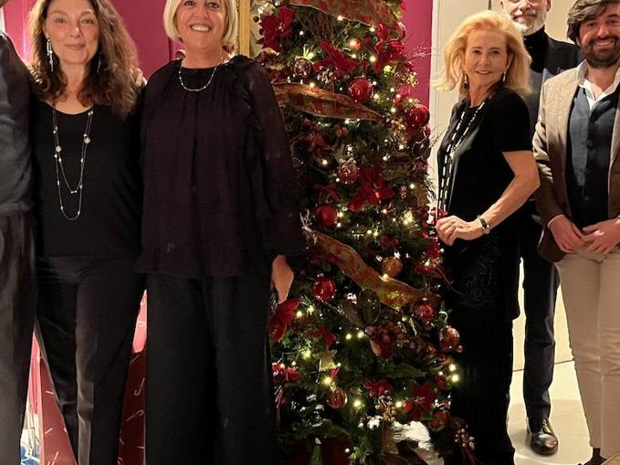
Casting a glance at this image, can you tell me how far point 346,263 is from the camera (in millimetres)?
2429

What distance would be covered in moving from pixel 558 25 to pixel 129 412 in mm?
2929

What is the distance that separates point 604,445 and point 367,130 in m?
1.35

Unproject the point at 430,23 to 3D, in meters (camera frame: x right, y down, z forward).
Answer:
(0.57, -1.00, 3.66)

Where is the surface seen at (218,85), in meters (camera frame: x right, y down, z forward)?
(-0.26, -0.42, 2.16)

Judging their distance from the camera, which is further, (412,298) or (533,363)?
(533,363)

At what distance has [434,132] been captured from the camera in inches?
149

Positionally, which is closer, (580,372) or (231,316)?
(231,316)

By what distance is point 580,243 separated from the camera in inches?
102

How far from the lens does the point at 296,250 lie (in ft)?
7.22

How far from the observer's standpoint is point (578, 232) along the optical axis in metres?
2.60

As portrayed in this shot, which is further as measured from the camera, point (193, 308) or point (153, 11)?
point (153, 11)

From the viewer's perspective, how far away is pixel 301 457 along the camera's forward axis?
8.80ft

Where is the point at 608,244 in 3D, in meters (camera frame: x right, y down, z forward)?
(0.98, 0.04, 2.54)

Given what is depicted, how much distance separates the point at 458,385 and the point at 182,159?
1.29 meters

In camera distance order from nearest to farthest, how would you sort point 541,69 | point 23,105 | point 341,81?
1. point 23,105
2. point 341,81
3. point 541,69

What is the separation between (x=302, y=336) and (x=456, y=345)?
52 centimetres

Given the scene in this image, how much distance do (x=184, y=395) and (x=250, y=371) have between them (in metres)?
0.21

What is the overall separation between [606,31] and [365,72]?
2.60ft

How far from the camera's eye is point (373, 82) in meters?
2.49

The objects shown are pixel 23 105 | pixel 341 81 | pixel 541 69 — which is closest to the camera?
pixel 23 105

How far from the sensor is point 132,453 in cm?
267

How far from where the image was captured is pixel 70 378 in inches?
91.7
